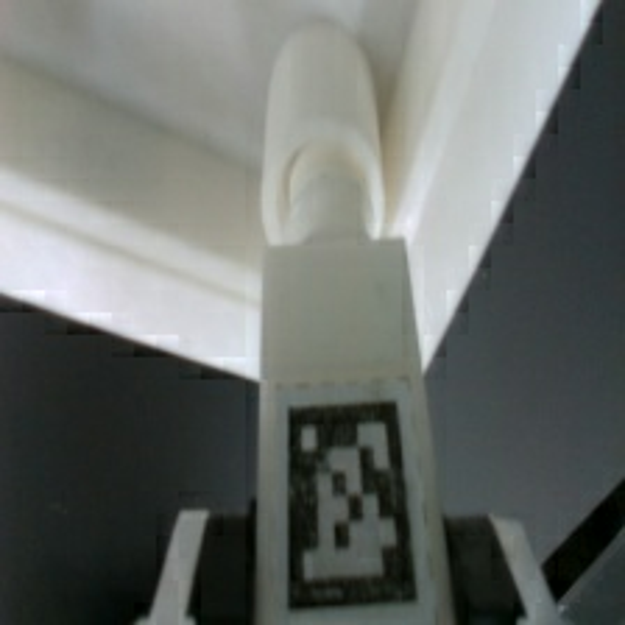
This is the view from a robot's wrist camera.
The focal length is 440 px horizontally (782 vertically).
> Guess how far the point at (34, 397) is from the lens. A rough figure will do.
That's 20 cm.
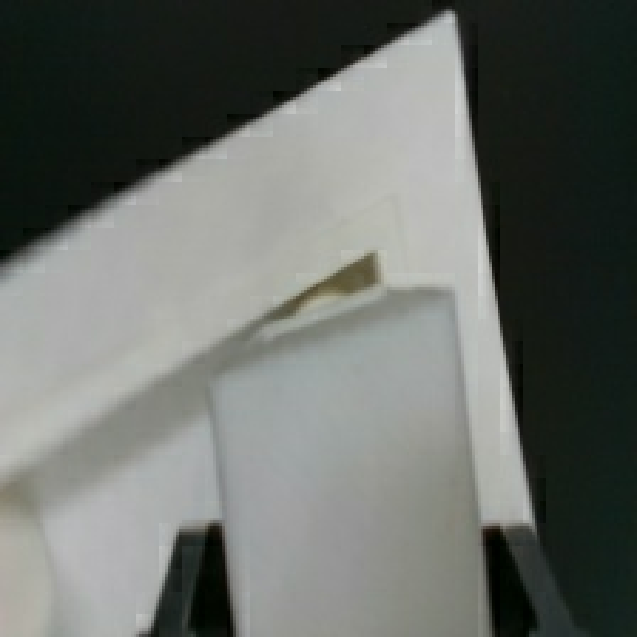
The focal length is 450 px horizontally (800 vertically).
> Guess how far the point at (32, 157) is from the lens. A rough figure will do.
That's 14 cm.
